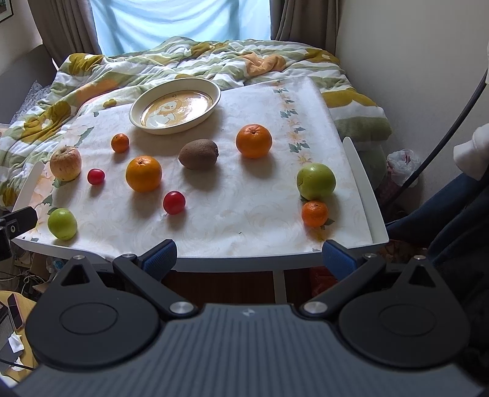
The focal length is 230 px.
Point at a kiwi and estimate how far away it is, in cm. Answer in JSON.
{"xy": [197, 154], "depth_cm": 32.6}
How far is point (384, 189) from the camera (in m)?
0.75
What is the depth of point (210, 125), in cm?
41.5
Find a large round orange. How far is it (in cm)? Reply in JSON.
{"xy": [253, 138], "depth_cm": 33.6}
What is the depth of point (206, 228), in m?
0.29
